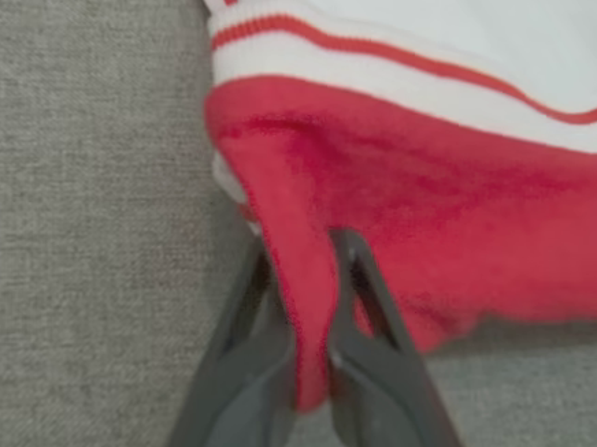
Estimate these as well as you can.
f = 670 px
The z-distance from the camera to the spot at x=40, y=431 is 12.4 centimetres.
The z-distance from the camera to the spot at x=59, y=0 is 16.1 centimetres.
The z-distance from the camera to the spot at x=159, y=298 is 13.7 centimetres.
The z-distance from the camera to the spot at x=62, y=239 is 13.7 centimetres.
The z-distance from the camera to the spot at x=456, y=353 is 14.7 centimetres.
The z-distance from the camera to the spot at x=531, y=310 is 14.3 centimetres.
